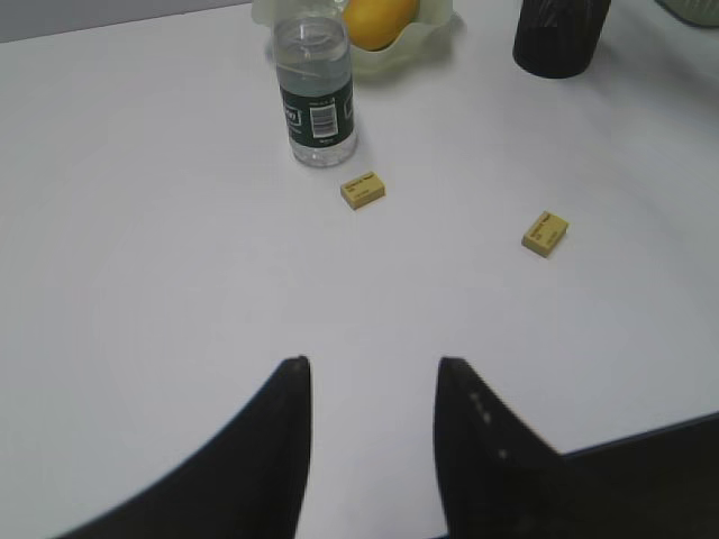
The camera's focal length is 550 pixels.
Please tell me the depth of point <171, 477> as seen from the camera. Approx. 7.5 cm
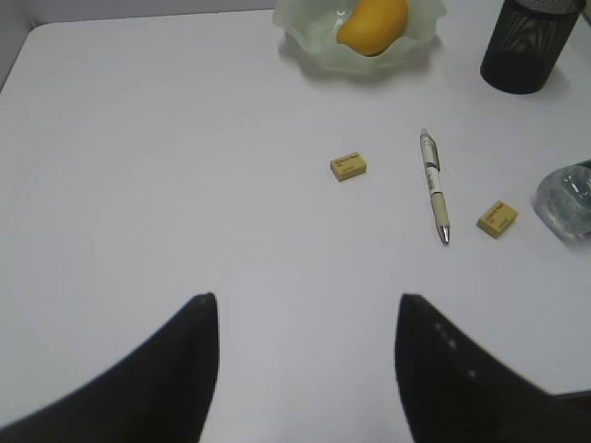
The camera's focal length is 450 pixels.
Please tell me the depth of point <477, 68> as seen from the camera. Approx. 57.5 cm
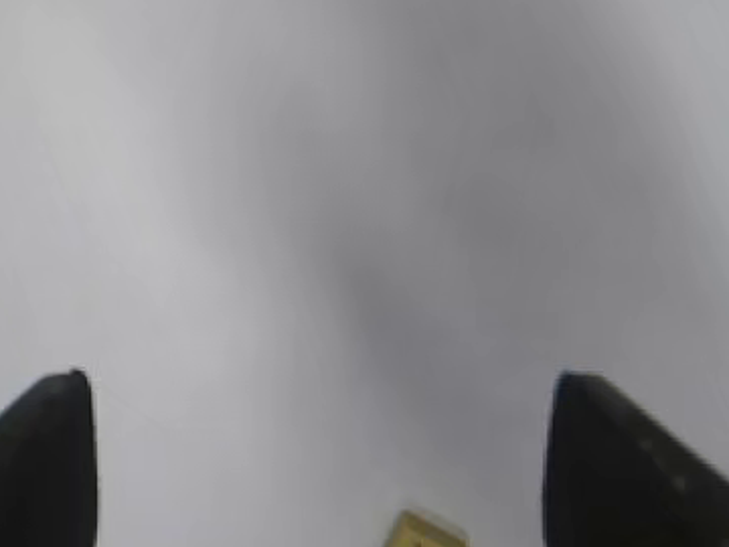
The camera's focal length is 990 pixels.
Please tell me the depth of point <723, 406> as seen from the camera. Approx. 30.1 cm
